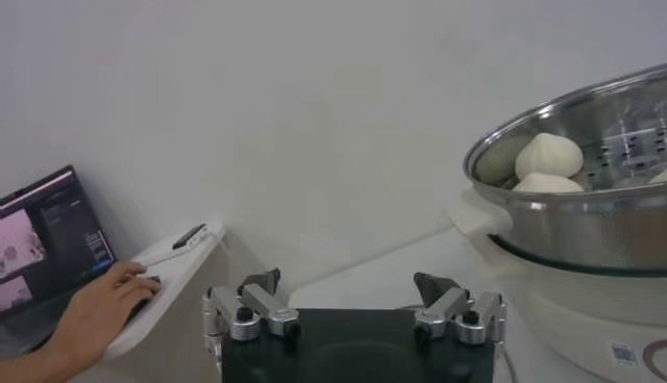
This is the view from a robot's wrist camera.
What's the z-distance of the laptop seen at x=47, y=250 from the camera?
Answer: 727 mm.
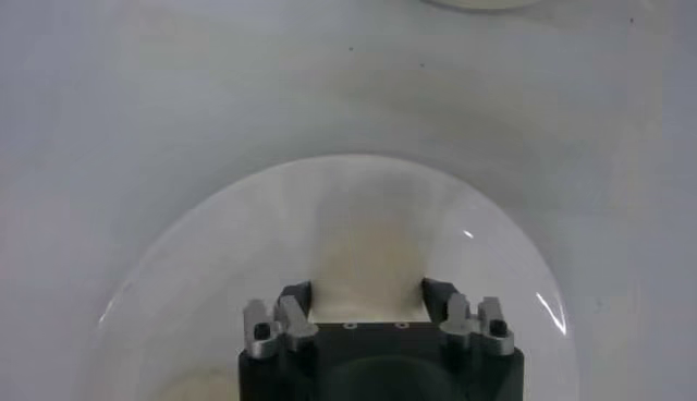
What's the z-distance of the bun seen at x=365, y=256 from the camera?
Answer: 245 mm.
